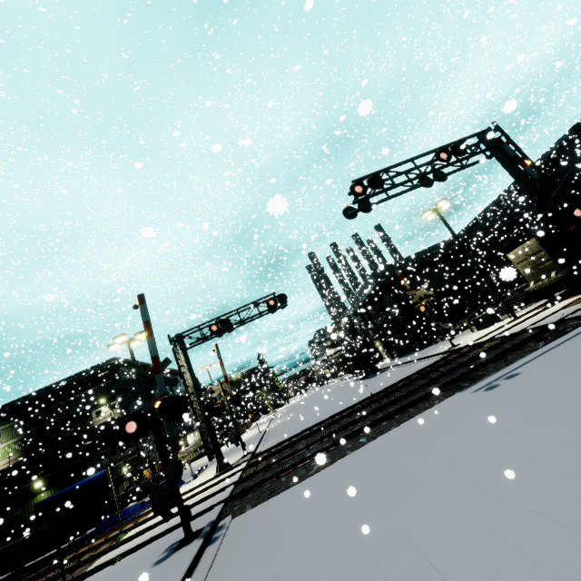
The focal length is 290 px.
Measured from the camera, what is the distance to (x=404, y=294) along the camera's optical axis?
36.1 metres

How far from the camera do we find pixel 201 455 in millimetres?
38094

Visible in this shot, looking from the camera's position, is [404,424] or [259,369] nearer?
[404,424]

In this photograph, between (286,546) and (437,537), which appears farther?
(286,546)

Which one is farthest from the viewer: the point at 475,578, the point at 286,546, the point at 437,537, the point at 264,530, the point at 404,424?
the point at 404,424

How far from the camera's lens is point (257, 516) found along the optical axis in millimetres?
8070

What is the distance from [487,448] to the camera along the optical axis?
5613 millimetres

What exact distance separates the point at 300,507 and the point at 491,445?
15.3ft

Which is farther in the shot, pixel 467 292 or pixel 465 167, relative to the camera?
pixel 467 292

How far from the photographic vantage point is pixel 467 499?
4.42m

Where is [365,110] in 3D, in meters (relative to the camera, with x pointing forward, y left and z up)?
(2.42, -0.62, 1.50)

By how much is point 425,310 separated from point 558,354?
12.8 meters

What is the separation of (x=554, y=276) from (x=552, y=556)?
20.7 meters

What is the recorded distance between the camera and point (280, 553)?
218 inches

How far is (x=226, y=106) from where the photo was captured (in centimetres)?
1158

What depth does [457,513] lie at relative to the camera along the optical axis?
4230mm

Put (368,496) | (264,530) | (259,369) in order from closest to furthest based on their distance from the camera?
(368,496), (264,530), (259,369)

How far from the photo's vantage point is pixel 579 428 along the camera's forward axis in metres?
4.78

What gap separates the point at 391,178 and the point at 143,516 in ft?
67.0

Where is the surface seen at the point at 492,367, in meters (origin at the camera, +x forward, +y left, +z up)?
(11.13, -7.74, -2.94)

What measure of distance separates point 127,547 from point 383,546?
10.9 meters

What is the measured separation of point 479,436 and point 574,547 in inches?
143

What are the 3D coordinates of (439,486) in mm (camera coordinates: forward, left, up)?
(5145, -2645, -3465)
